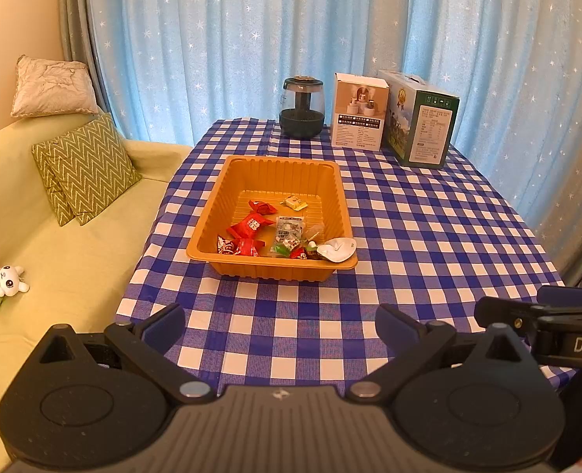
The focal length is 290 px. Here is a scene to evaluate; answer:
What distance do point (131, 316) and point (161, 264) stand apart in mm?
99

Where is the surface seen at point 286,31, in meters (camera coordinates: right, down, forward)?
(-0.008, -0.706, 0.827)

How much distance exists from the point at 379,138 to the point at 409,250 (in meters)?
0.39

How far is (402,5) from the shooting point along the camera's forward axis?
0.62m

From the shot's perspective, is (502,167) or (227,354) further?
(502,167)

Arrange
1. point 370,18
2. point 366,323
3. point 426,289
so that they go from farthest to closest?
1. point 370,18
2. point 426,289
3. point 366,323

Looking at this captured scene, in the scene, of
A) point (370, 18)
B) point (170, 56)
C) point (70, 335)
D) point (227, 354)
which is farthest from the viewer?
point (170, 56)

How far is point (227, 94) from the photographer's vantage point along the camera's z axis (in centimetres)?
106.0

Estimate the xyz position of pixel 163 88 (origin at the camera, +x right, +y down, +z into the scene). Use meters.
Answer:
(-0.570, -0.669, 1.106)

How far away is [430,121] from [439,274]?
392 mm

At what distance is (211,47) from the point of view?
3.026 feet

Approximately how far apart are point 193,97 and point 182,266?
3.091 feet

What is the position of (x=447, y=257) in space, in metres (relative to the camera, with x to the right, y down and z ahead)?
(0.276, 0.037, 0.460)

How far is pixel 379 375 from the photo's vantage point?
65 millimetres

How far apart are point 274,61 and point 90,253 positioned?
0.95m

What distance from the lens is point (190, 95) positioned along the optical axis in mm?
1070

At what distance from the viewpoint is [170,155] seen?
44.97 inches

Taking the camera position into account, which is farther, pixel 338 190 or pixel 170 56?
pixel 170 56

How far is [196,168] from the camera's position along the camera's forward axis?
631mm

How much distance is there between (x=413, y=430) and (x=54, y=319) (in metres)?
0.98

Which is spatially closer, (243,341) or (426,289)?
(243,341)

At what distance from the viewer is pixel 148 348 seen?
0.242ft

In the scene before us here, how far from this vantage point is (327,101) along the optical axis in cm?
89.3
